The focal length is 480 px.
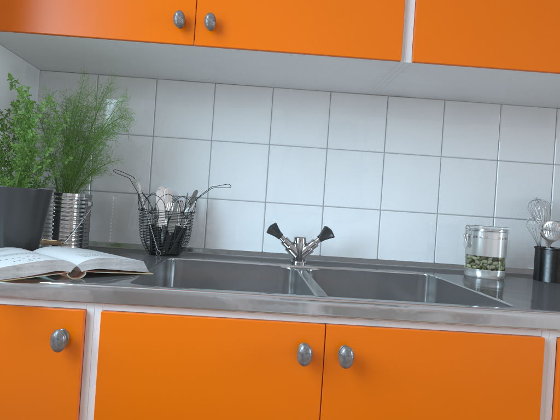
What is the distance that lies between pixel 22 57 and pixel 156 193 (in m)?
0.55

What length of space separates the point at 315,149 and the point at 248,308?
2.61 ft

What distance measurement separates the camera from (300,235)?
5.13 feet

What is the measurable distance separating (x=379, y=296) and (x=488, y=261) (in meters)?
0.32

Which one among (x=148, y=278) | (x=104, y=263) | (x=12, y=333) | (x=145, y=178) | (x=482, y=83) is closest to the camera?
(x=12, y=333)

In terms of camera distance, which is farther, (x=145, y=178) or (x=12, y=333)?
(x=145, y=178)

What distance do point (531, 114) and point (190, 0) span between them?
115cm

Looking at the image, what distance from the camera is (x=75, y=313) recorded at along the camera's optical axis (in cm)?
88

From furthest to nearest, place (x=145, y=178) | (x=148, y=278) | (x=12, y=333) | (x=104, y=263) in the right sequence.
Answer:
(x=145, y=178), (x=148, y=278), (x=104, y=263), (x=12, y=333)

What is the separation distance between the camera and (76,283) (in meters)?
0.88

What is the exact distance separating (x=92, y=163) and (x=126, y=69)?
303mm

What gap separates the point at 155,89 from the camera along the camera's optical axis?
1.55 metres

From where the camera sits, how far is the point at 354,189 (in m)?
1.57

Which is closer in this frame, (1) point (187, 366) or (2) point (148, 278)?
(1) point (187, 366)

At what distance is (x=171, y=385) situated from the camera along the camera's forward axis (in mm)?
883

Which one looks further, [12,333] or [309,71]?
[309,71]

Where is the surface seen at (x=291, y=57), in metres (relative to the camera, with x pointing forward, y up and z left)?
(1.24, 0.38, -0.07)

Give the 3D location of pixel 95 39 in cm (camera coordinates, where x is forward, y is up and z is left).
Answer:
(121, 41, 42)

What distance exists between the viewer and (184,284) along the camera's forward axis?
1380 millimetres

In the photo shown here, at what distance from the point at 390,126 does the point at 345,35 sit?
1.48 ft

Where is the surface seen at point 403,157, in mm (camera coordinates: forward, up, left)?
(1575, 152, -448)

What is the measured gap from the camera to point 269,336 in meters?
0.89

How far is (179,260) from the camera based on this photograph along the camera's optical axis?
138 centimetres
